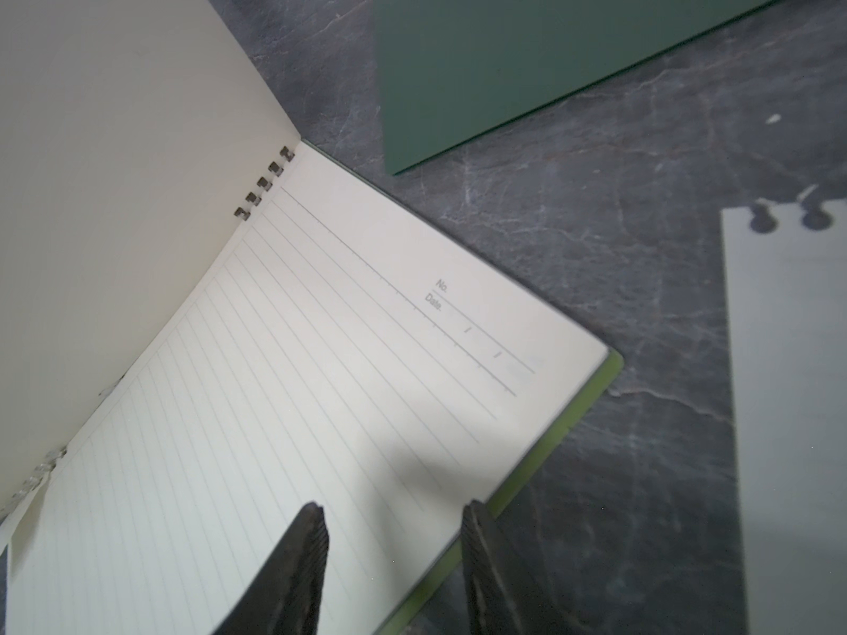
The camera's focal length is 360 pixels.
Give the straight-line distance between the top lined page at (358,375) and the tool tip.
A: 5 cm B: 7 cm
A
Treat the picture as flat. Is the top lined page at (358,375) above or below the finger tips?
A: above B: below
A
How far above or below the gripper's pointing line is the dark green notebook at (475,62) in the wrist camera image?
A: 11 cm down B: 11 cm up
B
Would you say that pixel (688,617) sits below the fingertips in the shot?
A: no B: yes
B
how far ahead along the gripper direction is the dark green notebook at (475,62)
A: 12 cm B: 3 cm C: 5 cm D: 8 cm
A
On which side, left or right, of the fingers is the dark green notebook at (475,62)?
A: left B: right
B
